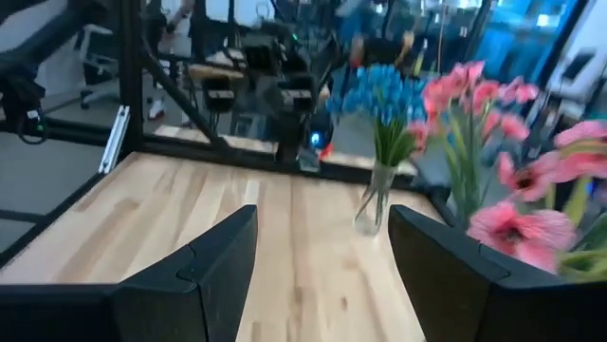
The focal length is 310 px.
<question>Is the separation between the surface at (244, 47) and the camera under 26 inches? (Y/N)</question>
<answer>Y</answer>
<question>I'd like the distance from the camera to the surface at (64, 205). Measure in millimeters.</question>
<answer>Roughly 502 millimeters from the viewpoint.</answer>
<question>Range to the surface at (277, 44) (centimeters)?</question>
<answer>47.6 centimeters.</answer>
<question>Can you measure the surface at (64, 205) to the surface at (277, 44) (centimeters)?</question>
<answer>The distance is about 43.5 centimeters.</answer>
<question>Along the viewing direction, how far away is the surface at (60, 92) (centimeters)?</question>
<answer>Its depth is about 291.5 centimeters.</answer>
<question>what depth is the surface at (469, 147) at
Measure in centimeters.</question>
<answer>Around 33.1 centimeters.</answer>
